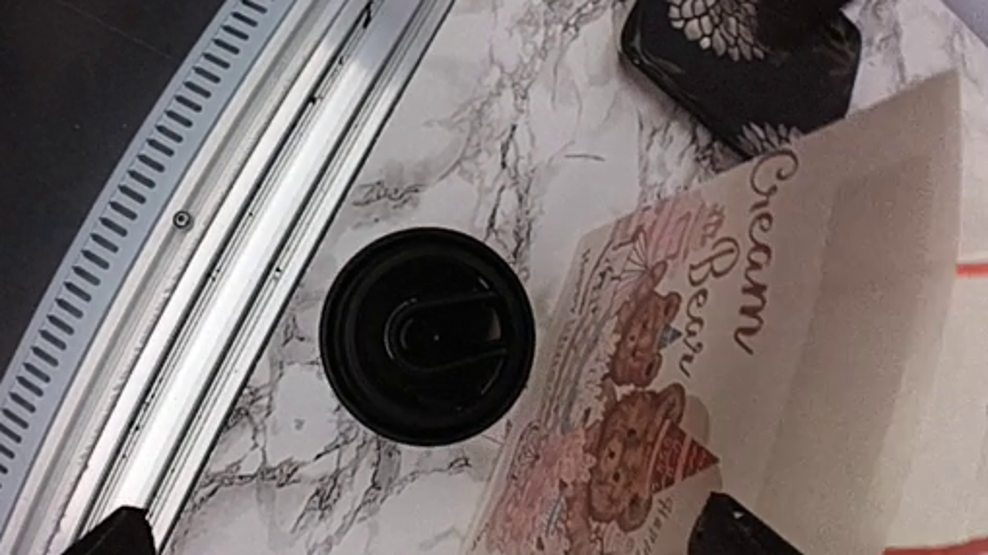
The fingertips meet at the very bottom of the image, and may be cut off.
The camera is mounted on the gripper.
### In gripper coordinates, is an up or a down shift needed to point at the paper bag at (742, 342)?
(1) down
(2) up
(1)

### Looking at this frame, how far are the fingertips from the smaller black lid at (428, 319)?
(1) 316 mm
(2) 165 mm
(2)

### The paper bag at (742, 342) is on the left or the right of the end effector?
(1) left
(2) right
(2)

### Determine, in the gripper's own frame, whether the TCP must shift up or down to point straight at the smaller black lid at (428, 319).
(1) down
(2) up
(1)

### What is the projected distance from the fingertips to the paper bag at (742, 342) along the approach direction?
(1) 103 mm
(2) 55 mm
(1)

